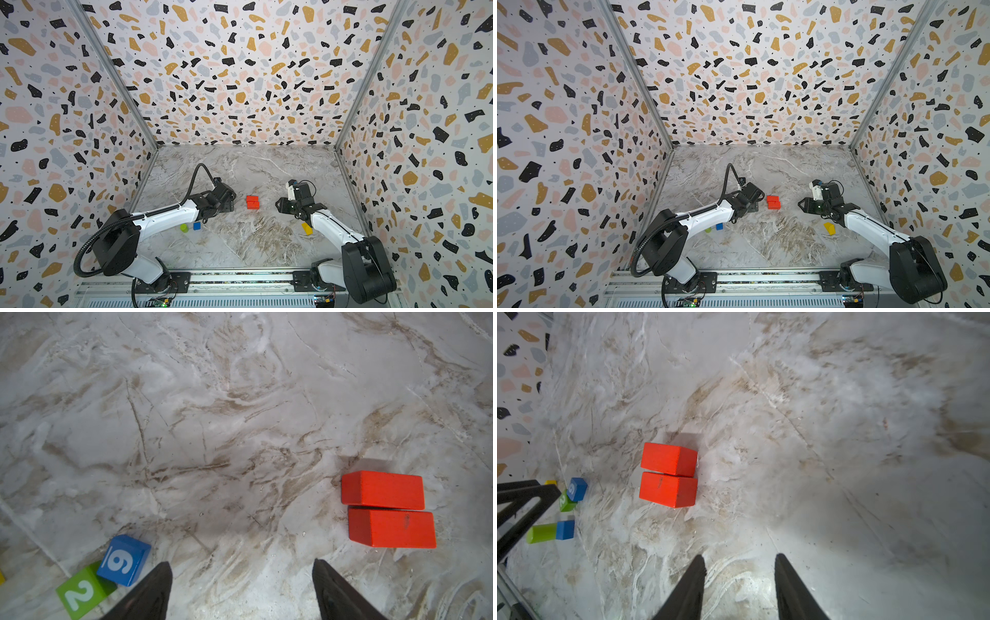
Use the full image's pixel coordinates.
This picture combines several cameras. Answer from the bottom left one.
Prompt: From this photo, how wide is the slabs at (x=383, y=490)? No need to be exact.
Response: 1 in

Prompt: What's the camera depth reading for the slabs at (x=383, y=490)? No need to be exact.
Response: 6 in

